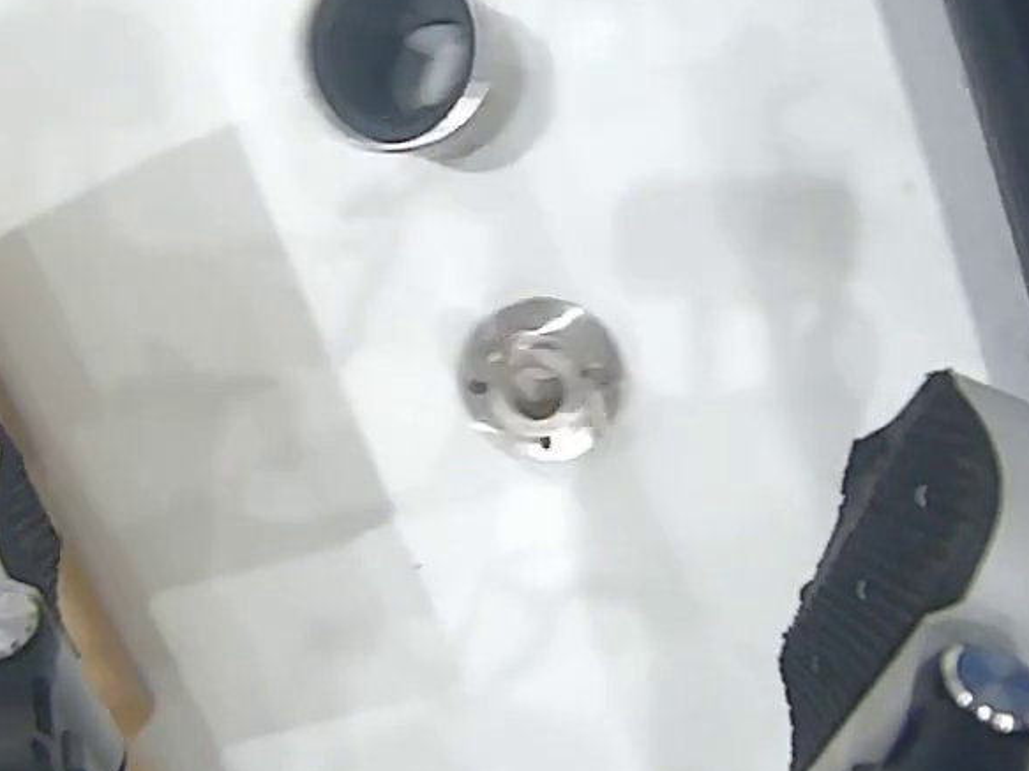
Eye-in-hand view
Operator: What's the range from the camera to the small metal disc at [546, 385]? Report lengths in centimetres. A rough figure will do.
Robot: 29 centimetres.
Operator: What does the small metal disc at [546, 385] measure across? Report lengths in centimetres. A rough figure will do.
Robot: 6 centimetres.
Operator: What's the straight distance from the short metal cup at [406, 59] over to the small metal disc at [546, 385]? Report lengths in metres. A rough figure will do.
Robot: 0.12 metres.
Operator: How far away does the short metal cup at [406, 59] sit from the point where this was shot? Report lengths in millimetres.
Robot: 252 millimetres.
